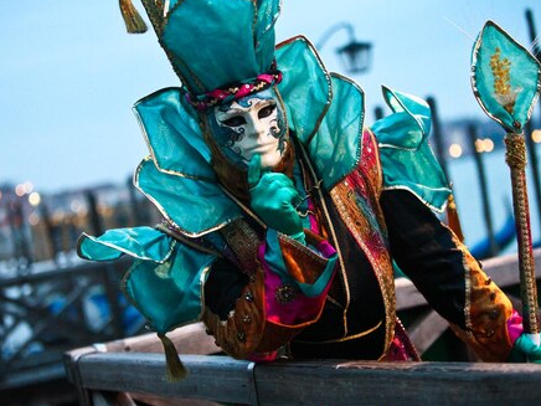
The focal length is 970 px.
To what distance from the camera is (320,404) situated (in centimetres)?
206

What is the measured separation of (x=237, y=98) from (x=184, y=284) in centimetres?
46

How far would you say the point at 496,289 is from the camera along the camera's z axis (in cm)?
229

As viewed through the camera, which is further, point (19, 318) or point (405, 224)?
point (19, 318)

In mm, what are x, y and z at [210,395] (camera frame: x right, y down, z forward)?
(-146, 466, 2364)

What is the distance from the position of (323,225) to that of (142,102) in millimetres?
544

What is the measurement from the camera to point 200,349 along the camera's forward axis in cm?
309

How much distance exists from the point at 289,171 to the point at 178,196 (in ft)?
0.89

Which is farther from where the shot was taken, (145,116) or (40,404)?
(40,404)

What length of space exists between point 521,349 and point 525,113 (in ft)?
1.71

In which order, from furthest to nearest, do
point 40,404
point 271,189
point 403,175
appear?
point 40,404
point 403,175
point 271,189

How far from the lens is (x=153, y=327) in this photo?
2292 millimetres

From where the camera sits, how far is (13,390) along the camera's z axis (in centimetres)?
828

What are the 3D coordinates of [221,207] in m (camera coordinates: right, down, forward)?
(-0.12, 0.01, 2.29)

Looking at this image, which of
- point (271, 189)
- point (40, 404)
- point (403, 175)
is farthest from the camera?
point (40, 404)

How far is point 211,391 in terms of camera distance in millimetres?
2354

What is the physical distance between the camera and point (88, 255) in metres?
2.28

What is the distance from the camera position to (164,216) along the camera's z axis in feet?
7.50

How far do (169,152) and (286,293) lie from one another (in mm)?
507

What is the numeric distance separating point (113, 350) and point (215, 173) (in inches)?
36.1

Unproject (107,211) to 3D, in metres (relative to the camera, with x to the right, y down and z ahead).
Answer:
(-7.85, 0.42, 46.78)

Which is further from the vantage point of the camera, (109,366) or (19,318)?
(19,318)

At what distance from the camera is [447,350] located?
3.44 m
